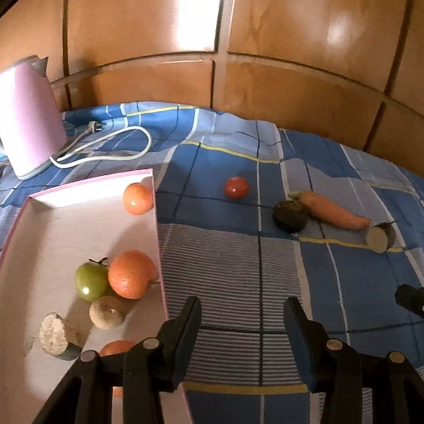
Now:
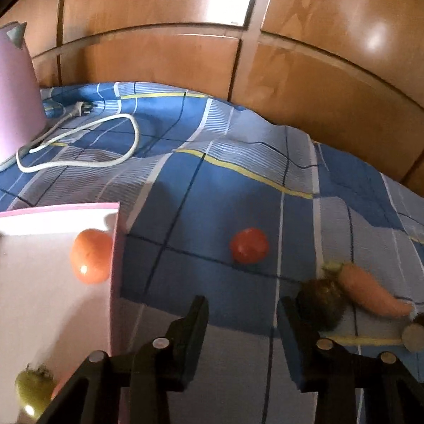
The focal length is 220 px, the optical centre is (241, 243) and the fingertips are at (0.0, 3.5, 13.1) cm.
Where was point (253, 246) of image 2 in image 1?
[238, 187]
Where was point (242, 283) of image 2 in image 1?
[235, 209]
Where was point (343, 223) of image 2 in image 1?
[302, 173]
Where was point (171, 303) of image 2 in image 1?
[191, 221]
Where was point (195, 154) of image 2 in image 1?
[193, 144]
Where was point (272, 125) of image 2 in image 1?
[245, 120]
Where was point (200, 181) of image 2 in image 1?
[199, 159]
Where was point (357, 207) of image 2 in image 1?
[316, 165]
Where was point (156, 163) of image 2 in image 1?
[168, 152]
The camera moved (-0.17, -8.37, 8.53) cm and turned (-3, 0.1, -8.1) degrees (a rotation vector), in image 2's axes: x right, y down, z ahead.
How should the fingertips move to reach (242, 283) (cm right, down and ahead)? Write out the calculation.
Match in image 1: (235, 209)
Lens distortion: small
With the camera's turn undone = (235, 209) rotated by (3, -0.1, 8.1) degrees = (240, 197)
Parallax in y = 197 - 283 = -86 px
Pixels from centre = 197 - 243 = -46 px
Depth = (focal length * move down - pixels from centre * move ahead) / parallax = (220 * (-8.37) - (-46) * 8.53) / (-86) = (-1841.4 - (-392.38)) / (-86) = -1449.02 / (-86) = 16.8 cm
Right of the camera = (x - centre x) * depth / focal length = (242 - 241) * 16.8 / 220 = 0.1 cm
Down from the camera = (y - centre y) * depth / focal length = (283 - 243) * 16.8 / 220 = 3.1 cm
From the fingertips = (right, down, depth) - fingertips = (0.1, 3.1, 16.8) - (0.0, 3.5, 13.1) = (0.1, -0.4, 3.7) cm
If I closed now, would that point be between the fingertips? no
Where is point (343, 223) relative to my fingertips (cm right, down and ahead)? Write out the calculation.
Match in image 1: (302, 173)
Lens distortion: too large to triangulate
Estimated depth ≈ 21.0 cm
Right of the camera ≈ 10.6 cm
Down from the camera ≈ -2.1 cm
From the fingertips = (right, down, depth) - fingertips = (10.6, -2.1, 21.0) - (0.0, 3.5, 13.1) = (10.6, -5.6, 7.9) cm
If I closed now, would that point be between the fingertips? no
